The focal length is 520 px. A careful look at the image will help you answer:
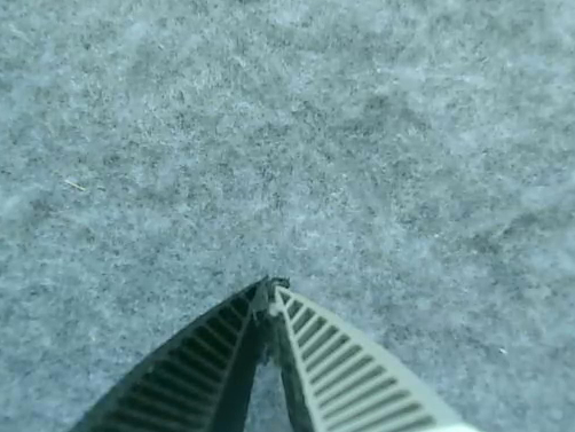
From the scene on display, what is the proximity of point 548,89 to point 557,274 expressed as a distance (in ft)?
0.160

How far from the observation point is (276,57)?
0.466 feet

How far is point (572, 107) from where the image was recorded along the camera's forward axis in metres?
0.137

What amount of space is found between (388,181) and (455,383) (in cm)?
5.4

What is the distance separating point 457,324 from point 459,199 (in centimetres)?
3.2

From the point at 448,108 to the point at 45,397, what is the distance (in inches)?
5.14

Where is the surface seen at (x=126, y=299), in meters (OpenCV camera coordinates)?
(-0.043, 0.022, 0.137)

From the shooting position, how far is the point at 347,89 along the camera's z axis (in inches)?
5.50

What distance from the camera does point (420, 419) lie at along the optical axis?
0.084 m

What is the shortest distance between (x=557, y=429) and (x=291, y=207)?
0.283 feet

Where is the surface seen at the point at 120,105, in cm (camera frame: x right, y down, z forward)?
(-4.6, -3.0, 14.3)

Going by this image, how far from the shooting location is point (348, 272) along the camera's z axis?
134mm

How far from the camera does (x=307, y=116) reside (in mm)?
140

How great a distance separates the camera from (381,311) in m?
0.133

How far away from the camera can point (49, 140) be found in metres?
0.143

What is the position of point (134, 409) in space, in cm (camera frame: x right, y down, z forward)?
(-2.5, 3.2, 8.6)

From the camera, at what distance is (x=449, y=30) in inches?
5.52
